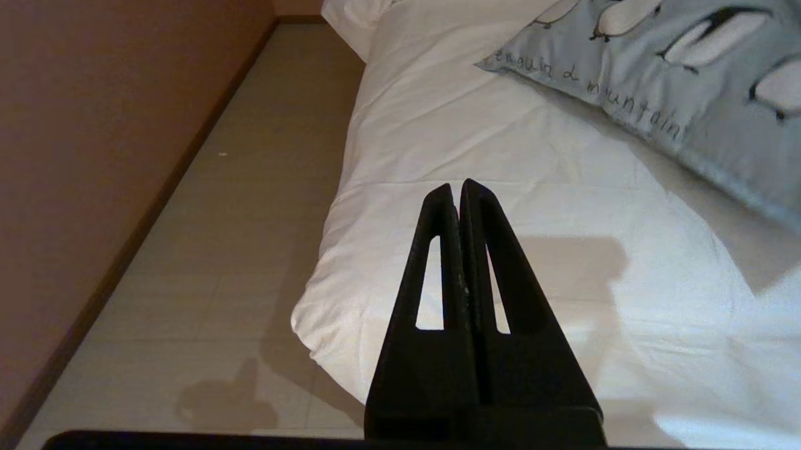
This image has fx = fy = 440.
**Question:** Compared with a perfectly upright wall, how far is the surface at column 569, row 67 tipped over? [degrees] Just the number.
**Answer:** 21

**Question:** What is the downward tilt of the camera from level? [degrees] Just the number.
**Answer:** 46

